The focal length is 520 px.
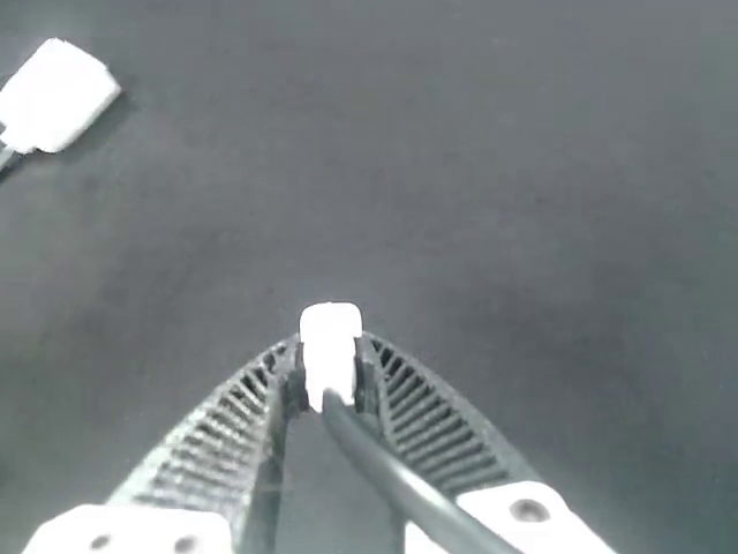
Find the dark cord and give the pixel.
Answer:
[393,479]

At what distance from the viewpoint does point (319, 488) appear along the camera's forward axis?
210 millimetres

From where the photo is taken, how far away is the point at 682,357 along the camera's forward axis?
0.233 m

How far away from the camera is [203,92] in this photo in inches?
10.53

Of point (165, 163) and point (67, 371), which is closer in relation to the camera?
point (67, 371)

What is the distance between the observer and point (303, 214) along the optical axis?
24.8 centimetres

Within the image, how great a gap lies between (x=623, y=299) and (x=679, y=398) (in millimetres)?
48

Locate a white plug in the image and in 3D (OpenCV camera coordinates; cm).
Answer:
(330, 330), at (-0.8, 1.5, 12.8)

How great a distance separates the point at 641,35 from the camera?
28.9 cm

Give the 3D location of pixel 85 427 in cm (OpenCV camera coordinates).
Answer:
(-11.2, 6.4, 21.4)

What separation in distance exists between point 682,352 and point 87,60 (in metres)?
0.309

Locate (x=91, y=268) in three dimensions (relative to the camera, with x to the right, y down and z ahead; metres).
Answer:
(-0.121, -0.001, 0.235)

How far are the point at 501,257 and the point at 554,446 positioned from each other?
84 mm

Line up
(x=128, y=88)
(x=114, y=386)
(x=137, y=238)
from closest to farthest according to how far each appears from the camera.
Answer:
(x=114, y=386), (x=137, y=238), (x=128, y=88)

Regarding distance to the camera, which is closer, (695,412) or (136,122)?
(695,412)

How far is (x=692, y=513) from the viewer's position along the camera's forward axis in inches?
8.37

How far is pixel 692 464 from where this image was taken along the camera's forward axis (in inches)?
8.61

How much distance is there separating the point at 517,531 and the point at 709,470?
0.196 metres

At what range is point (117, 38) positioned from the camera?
276 millimetres
